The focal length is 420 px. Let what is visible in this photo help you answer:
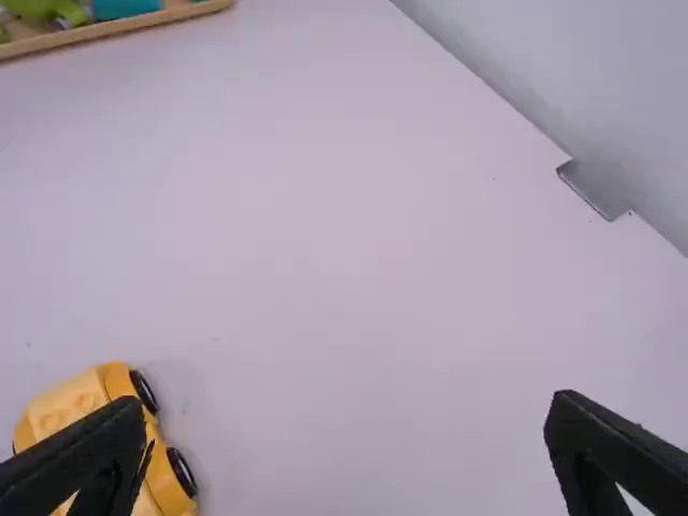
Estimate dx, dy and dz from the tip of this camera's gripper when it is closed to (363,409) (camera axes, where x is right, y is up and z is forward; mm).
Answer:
(10, -52, 157)

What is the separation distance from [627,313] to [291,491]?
264 mm

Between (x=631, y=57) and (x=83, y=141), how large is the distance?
0.44 m

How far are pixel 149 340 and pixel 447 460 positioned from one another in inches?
7.55

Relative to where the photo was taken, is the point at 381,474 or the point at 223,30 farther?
the point at 223,30

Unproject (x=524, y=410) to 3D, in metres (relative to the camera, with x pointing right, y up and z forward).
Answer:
(0.112, -0.092, 0.262)

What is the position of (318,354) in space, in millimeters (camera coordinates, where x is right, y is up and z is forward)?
(-17, -57, 265)

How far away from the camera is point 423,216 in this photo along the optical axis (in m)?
0.33

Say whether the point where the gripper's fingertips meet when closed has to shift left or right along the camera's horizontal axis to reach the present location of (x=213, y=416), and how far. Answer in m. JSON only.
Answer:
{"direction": "left", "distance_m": 0.076}

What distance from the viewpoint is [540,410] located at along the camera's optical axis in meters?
0.26

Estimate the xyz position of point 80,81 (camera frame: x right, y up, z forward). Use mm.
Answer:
(-229, 157, 360)

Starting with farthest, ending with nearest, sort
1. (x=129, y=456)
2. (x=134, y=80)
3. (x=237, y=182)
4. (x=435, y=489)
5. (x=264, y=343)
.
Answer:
(x=134, y=80) > (x=237, y=182) > (x=264, y=343) > (x=435, y=489) > (x=129, y=456)

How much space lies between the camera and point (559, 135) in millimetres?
412

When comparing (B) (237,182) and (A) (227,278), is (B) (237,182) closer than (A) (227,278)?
No

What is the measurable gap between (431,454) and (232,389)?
0.12 meters

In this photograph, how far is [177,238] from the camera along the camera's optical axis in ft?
0.97

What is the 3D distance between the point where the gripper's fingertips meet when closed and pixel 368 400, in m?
0.17

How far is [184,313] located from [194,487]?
10.3 cm

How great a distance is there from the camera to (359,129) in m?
0.37

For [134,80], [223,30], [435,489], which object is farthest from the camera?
[223,30]

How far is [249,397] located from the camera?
0.812 feet

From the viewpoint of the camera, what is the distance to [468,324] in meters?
0.29

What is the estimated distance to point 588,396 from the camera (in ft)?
0.89

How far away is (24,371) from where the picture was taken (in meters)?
0.24

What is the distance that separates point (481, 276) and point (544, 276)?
0.05 m

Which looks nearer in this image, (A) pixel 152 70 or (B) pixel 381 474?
(B) pixel 381 474

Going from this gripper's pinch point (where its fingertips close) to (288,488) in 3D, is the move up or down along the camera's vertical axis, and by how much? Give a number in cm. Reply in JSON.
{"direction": "down", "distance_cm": 8.7}
